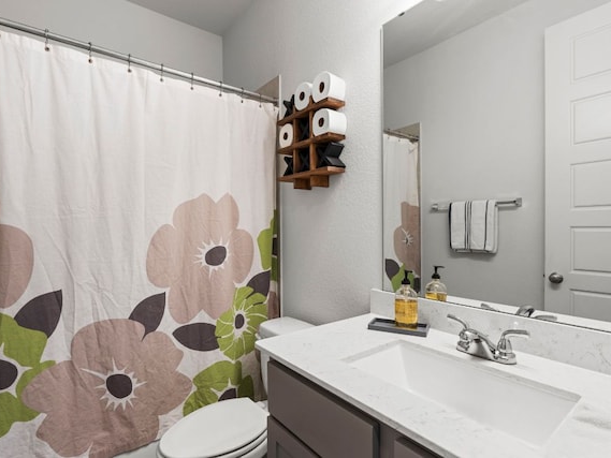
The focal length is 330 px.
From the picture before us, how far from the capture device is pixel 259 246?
1819mm

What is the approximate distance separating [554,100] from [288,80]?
4.18 ft

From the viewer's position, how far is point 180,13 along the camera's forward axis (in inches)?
85.9

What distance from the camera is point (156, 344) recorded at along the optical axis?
1508mm

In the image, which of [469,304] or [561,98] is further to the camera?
[469,304]

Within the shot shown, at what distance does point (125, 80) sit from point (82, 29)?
897 millimetres

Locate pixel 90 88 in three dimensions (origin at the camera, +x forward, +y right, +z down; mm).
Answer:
(1352, -892, -584)

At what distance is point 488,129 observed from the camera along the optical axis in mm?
1042

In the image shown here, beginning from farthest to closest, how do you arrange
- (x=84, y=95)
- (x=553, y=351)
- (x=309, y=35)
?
(x=309, y=35) → (x=84, y=95) → (x=553, y=351)

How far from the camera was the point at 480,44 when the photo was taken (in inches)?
41.8

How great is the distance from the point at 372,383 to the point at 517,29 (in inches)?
42.3

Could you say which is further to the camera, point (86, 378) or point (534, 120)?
point (86, 378)

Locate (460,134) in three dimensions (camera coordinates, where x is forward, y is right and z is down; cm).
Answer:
(112, 52, -32)

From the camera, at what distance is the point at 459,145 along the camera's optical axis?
1121 mm

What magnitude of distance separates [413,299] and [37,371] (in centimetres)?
144

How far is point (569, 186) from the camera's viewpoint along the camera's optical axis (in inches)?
34.3

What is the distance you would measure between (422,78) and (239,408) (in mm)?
1514

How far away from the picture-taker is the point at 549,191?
0.91m

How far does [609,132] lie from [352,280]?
0.96m

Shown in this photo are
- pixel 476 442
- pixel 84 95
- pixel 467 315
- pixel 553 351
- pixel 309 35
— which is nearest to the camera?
pixel 476 442

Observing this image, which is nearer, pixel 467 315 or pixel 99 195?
pixel 467 315

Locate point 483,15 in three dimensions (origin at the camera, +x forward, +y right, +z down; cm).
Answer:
(105, 57, -68)

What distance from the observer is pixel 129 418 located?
1.44 meters
